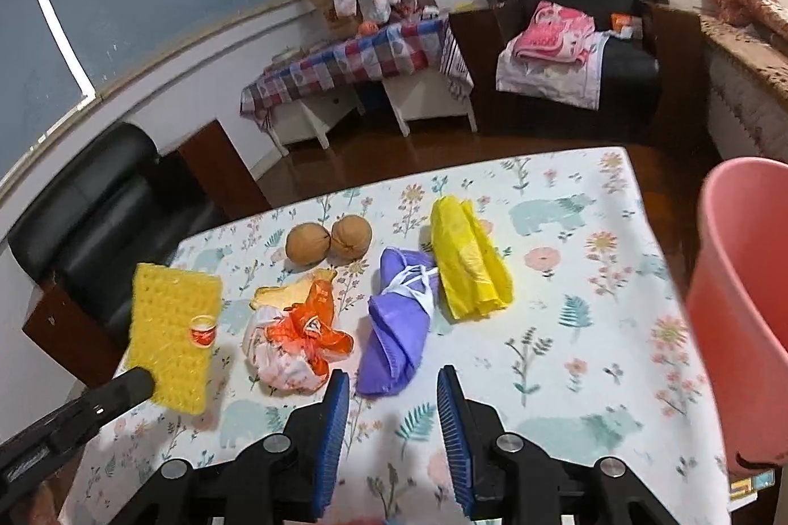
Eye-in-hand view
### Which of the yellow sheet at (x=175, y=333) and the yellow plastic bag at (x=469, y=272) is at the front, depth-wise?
the yellow sheet

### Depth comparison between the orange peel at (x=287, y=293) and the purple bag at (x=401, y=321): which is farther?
the orange peel

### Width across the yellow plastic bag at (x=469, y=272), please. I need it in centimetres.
3.9 centimetres

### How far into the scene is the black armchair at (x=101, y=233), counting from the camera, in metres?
0.999 metres

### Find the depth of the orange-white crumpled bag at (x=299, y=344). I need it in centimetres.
19.2 centimetres

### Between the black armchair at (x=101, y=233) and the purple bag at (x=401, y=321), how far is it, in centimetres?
141.5 centimetres

